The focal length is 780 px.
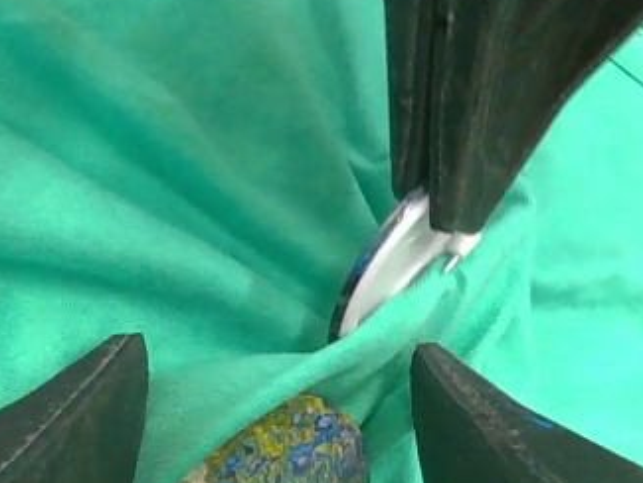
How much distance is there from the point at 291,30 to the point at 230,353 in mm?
89

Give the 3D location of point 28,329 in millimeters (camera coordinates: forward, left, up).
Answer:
(141, 55, -16)

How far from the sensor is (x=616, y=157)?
0.237 meters

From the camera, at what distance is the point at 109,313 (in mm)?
148

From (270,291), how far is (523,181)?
9.2 centimetres

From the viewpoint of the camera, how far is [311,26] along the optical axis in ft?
0.678

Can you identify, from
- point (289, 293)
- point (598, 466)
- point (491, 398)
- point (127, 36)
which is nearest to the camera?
point (598, 466)

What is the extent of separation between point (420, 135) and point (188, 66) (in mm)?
82

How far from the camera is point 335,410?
15.1 cm

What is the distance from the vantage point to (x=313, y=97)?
0.622 feet

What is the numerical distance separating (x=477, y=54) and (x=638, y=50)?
0.581ft

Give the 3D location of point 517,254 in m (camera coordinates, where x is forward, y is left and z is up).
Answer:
(0.194, -0.048, -0.003)

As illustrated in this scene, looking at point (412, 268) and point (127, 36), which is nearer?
point (412, 268)

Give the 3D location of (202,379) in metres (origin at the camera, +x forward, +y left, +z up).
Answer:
(0.145, 0.022, -0.026)

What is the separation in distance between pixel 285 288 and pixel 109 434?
5.5 centimetres

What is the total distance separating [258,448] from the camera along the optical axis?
0.470ft

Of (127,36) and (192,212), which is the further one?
(127,36)

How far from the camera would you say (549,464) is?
0.284 feet

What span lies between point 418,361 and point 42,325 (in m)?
0.070

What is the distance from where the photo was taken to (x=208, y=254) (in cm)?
15.4

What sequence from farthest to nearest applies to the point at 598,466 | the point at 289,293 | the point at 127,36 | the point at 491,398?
the point at 127,36
the point at 289,293
the point at 491,398
the point at 598,466

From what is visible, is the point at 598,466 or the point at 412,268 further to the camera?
the point at 412,268

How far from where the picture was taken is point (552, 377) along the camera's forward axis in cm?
19.7
